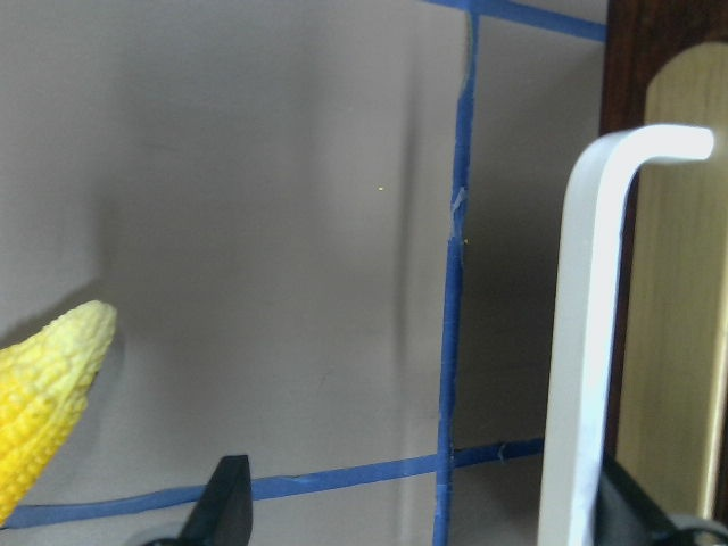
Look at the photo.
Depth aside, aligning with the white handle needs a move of 1.8 in right and 3.4 in up.
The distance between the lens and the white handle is 5.1 in.
